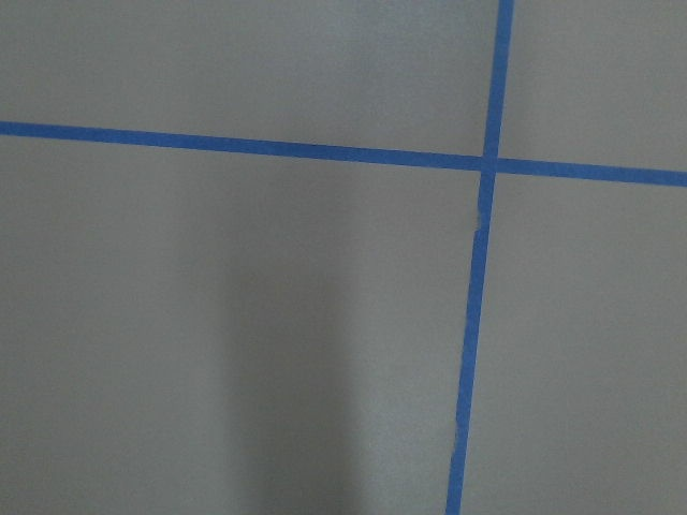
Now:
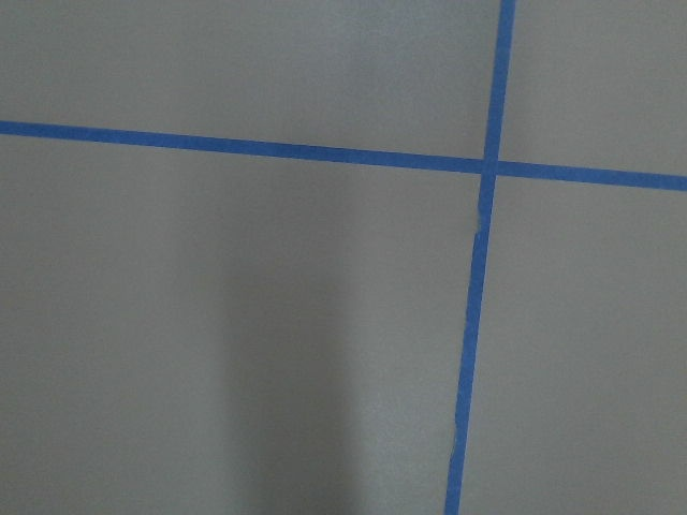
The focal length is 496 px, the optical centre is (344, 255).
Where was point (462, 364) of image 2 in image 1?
[462, 362]
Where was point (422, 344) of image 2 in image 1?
[422, 343]
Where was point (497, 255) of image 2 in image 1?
[497, 253]
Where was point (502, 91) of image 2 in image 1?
[502, 88]
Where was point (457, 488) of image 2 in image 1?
[459, 487]
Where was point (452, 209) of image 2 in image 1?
[452, 207]
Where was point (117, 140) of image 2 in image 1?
[115, 139]
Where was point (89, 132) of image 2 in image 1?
[87, 132]
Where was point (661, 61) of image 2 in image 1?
[662, 56]
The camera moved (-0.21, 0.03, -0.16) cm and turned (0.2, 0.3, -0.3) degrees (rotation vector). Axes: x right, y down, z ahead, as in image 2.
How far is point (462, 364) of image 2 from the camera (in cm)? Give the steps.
Same point in image 1: (462, 362)
Lens distortion: small
With the camera's turn undone = (462, 362) rotated by (-0.2, -0.3, 0.3) degrees = (459, 364)
Shift in x = 459 - 462 = -3 px, too small to triangulate
Estimated depth ≈ 34.9 cm
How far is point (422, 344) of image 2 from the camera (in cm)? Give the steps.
Same point in image 1: (422, 343)
Lens distortion: small
With the camera's turn undone = (422, 343) rotated by (-0.2, -0.3, 0.3) degrees = (419, 345)
Shift in x = 419 - 422 = -3 px, too small to triangulate
Estimated depth ≈ 35.1 cm
